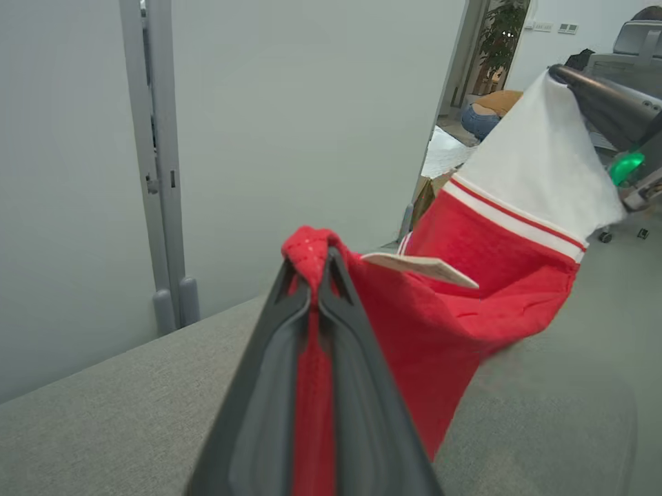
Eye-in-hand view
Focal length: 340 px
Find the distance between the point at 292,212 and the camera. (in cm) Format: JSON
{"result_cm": 81.3}
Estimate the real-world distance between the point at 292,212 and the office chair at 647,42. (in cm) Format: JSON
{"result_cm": 186.4}
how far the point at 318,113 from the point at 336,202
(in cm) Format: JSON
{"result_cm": 24.8}
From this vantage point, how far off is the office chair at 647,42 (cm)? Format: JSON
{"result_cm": 152.2}
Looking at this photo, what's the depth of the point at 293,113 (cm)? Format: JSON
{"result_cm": 69.4}
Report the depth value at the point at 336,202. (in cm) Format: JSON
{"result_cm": 91.4}
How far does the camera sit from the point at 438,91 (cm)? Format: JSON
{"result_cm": 106.1}
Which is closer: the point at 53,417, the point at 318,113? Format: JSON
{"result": "point at 53,417"}
